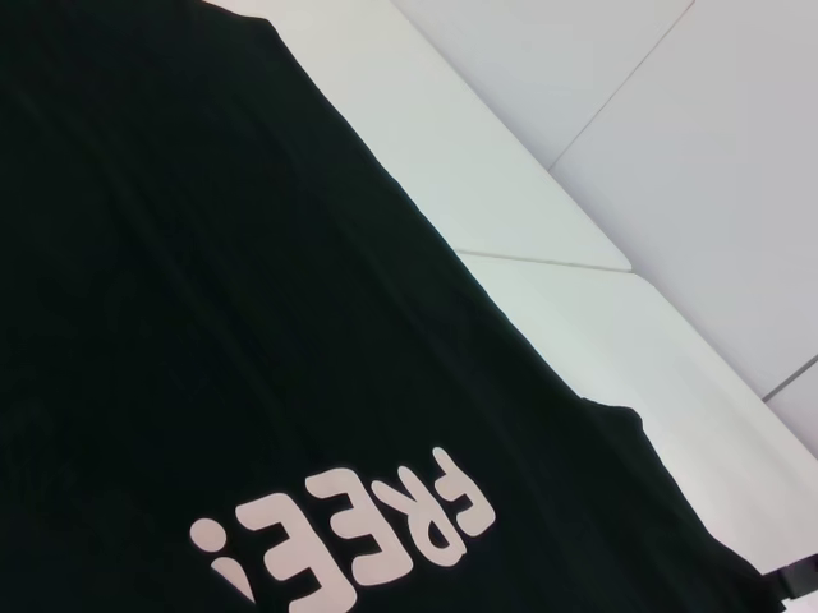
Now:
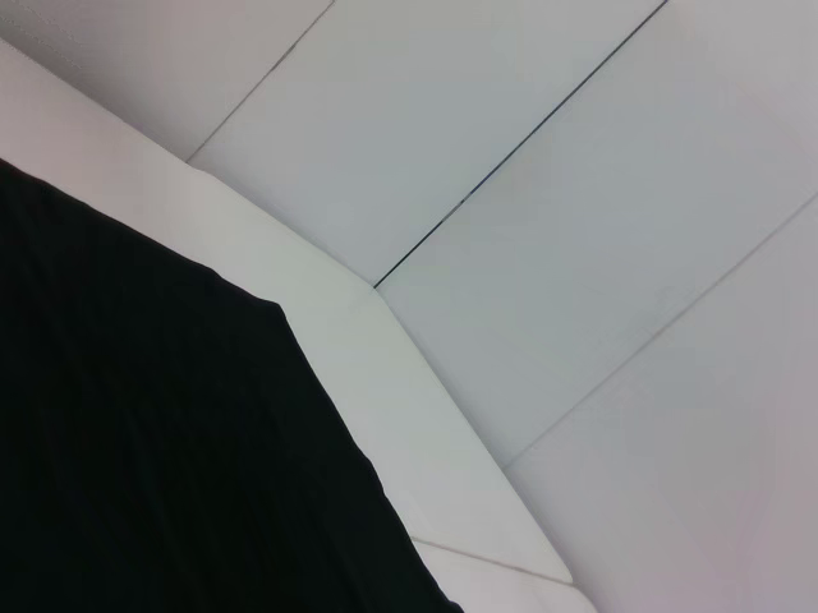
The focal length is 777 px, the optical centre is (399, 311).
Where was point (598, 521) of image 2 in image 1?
[654, 205]
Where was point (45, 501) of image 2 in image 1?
[25, 265]
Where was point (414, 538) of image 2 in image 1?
[458, 251]
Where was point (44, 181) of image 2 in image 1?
out of view
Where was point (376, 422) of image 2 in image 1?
[401, 138]
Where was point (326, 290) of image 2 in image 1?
[324, 0]
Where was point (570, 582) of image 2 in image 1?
[630, 270]
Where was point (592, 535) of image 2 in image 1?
[648, 221]
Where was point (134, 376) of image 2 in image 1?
[107, 119]
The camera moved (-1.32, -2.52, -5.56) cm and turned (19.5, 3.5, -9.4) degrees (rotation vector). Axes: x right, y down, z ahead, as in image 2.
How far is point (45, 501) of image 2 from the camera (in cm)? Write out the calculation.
Same point in image 1: (25, 265)
Lens distortion: small
Without the rotation = (25, 265) rotated by (-19.5, -3.5, 9.4) degrees = (-55, 467)
Parallax in x = -55 - 45 = -100 px
Pixels from centre = -55 - 399 = -454 px
Depth = (focal length * move right - pixels from centre * move ahead) / parallax = (777 * (-1.32) - (-454) * (-5.56)) / (-100) = (-1025.64 - 2524.24) / (-100) = -3549.88 / (-100) = 35.5 cm
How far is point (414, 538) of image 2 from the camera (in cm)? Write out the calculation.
Same point in image 1: (458, 251)
Lens distortion: small
Without the rotation = (458, 251) rotated by (-19.5, -3.5, 9.4) degrees = (398, 526)
Parallax in x = 398 - 414 = -16 px
Pixels from centre = 398 - 399 = -1 px
Depth = (focal length * move right - pixels from centre * move ahead) / parallax = (777 * (-1.32) - (-1) * (-5.56)) / (-16) = (-1025.64 - 5.56) / (-16) = -1031.2 / (-16) = 64.5 cm
